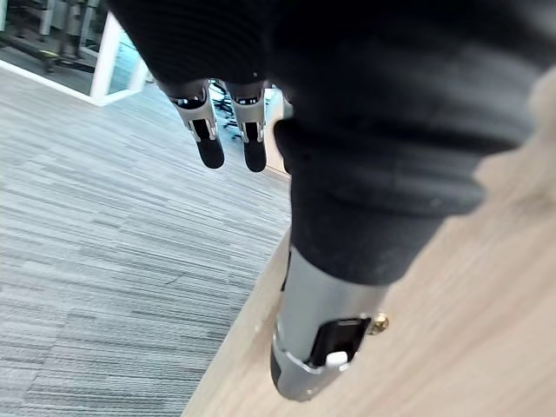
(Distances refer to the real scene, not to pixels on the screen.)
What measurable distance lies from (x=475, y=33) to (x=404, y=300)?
0.182 feet

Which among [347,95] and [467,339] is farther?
[467,339]

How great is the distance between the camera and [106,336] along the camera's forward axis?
738 mm

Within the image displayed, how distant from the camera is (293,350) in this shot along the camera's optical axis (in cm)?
6.0

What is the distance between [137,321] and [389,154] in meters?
0.97

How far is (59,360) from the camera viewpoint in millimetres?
637

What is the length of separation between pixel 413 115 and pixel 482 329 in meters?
0.06

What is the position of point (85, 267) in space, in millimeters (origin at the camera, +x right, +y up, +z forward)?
(-684, -173, 900)

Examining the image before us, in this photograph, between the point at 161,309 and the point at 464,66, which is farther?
the point at 161,309

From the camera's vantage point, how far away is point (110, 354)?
2.316 ft

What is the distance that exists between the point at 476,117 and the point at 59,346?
3.062 feet

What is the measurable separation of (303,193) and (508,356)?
2.65 inches

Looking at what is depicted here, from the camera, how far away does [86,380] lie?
0.63 metres

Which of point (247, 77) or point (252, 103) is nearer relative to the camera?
point (247, 77)

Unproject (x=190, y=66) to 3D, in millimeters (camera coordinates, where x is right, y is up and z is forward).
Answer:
(-25, 40, 70)

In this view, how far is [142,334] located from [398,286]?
92.4 centimetres

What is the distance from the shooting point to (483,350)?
0.218ft

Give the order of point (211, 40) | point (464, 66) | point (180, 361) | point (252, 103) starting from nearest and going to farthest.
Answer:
point (464, 66)
point (211, 40)
point (252, 103)
point (180, 361)

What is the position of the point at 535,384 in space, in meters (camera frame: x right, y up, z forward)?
(0.066, -0.045, 0.069)

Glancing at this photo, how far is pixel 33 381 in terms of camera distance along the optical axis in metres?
0.58

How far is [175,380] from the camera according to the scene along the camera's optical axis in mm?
725

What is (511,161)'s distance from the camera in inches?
1.73

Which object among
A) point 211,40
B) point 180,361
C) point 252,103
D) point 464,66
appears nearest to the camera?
point 464,66
